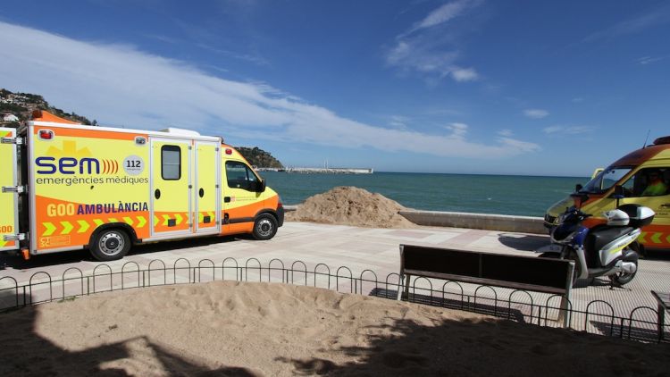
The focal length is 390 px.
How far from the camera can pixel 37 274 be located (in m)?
6.86

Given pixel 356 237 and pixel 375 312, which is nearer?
pixel 375 312

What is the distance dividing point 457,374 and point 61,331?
4.07 meters

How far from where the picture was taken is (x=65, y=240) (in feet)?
24.4

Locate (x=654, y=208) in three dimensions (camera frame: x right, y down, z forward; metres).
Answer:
(7.67, 0.48, 9.34)

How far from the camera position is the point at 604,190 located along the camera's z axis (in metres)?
9.66

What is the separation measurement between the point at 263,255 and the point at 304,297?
11.4 ft

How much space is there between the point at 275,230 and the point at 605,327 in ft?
26.2

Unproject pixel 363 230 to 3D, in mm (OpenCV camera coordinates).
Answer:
(930, 1373, 12852)

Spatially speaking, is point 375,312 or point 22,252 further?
point 22,252

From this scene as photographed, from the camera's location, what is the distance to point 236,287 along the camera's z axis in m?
5.75

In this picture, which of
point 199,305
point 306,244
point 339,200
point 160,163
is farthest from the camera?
point 339,200

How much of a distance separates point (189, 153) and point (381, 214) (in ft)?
24.6

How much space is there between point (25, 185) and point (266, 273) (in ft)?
15.3

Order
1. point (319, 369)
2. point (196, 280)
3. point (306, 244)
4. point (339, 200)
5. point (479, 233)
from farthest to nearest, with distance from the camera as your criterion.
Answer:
point (339, 200), point (479, 233), point (306, 244), point (196, 280), point (319, 369)

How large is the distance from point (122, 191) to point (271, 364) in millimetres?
6169

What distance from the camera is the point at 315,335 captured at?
13.9ft

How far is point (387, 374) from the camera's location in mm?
3283

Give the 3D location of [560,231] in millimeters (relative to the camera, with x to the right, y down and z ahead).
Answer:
(3923, 754, 6762)

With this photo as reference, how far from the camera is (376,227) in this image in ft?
44.3

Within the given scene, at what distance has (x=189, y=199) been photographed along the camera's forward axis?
912 centimetres

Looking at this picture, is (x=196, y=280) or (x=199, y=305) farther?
(x=196, y=280)

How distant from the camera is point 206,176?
30.8 ft
